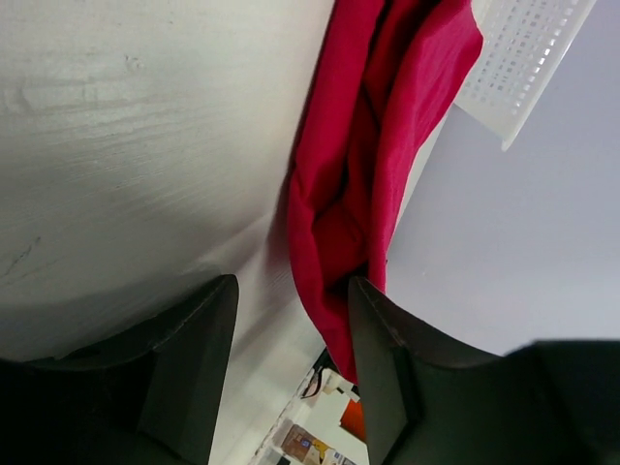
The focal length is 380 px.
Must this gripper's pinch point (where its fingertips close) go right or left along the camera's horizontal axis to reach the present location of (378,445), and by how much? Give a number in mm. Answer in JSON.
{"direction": "right", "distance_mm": 23}

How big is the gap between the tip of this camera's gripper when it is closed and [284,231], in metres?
0.04

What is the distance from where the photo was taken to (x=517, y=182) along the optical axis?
29.52 inches

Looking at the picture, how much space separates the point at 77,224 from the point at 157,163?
0.02 meters

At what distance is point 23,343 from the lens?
0.07 metres

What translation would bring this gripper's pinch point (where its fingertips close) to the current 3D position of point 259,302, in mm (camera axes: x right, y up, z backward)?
(-19, -16, -47)

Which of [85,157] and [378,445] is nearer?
[85,157]

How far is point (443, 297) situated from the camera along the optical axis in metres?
0.92

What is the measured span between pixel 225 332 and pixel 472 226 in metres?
0.80

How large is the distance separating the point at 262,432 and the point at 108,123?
0.43 metres

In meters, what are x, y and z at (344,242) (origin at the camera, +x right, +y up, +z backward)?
(0.017, -0.002, -0.171)

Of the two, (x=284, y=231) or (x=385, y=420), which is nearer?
(x=385, y=420)

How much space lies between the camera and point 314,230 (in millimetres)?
173

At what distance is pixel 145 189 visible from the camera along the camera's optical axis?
83mm

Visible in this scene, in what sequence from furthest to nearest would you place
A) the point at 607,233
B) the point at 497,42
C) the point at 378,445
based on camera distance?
1. the point at 607,233
2. the point at 497,42
3. the point at 378,445

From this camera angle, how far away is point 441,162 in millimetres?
799

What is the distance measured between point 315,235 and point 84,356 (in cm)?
11.5

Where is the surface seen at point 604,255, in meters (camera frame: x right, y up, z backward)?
(0.582, -0.032, -0.731)

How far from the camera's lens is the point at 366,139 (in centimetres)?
16.0

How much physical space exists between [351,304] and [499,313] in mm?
871

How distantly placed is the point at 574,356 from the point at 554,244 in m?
0.87

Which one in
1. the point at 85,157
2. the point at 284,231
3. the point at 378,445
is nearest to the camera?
the point at 85,157

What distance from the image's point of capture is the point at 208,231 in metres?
0.12

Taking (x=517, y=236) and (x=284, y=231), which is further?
(x=517, y=236)

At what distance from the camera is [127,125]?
0.232ft

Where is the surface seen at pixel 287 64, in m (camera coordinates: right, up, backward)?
(-0.006, 0.052, -0.113)

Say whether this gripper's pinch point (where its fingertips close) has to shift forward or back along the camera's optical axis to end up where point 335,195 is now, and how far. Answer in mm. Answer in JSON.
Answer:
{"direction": "forward", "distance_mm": 24}
